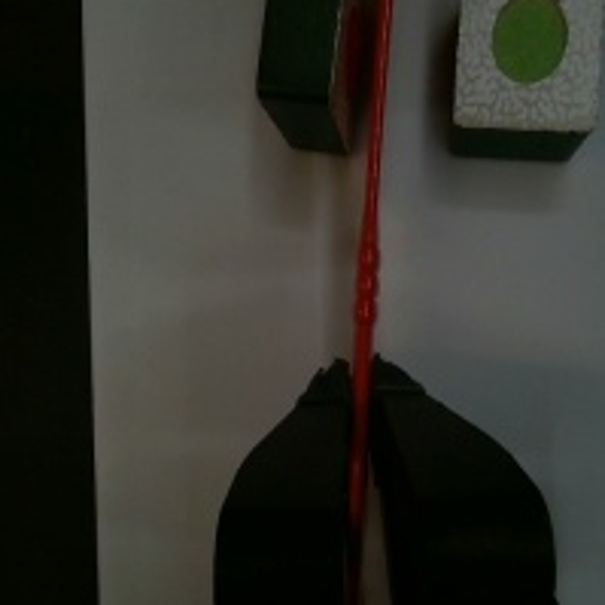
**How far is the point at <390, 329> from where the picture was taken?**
142 mm

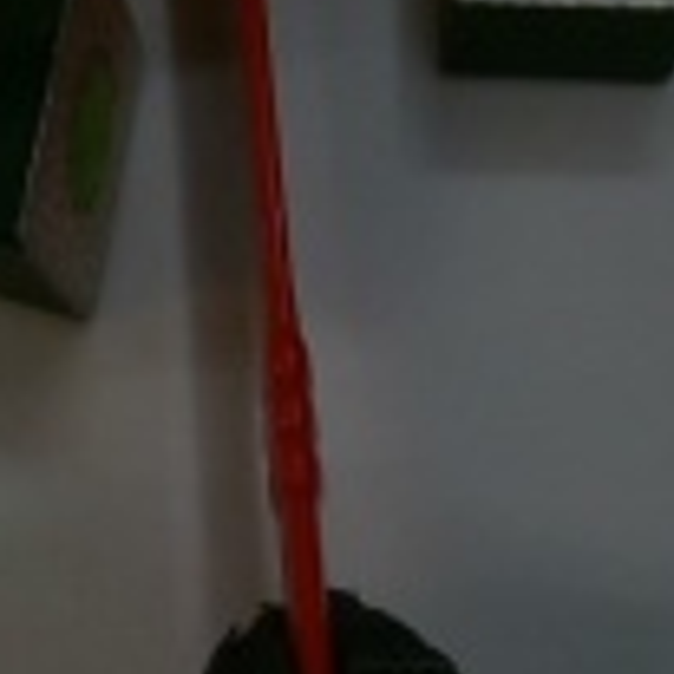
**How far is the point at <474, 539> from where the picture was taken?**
164 mm

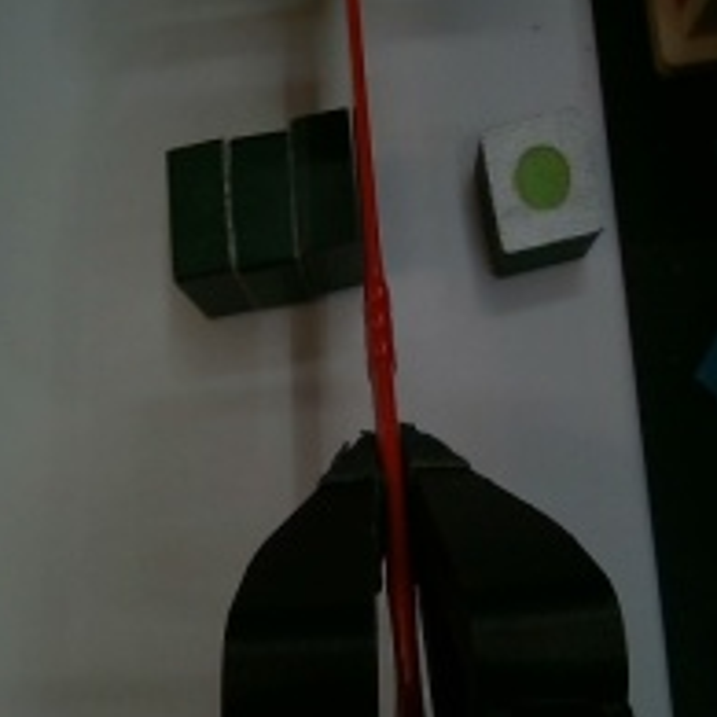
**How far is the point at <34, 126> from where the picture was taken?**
259 mm

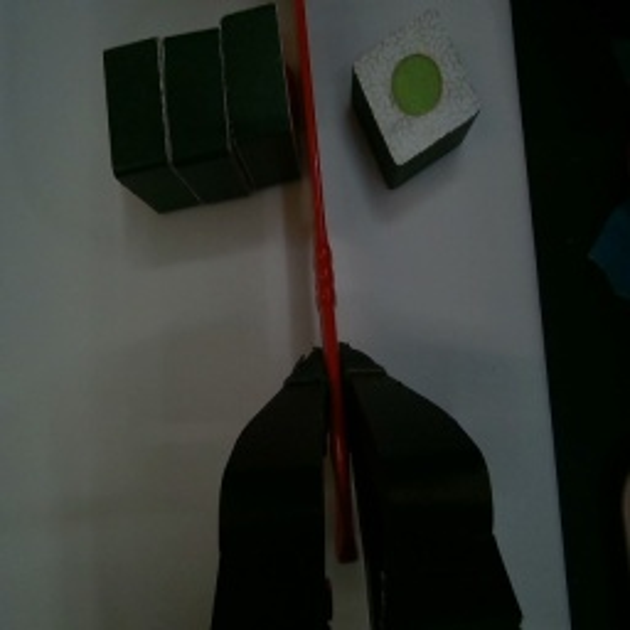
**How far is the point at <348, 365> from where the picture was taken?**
117 mm

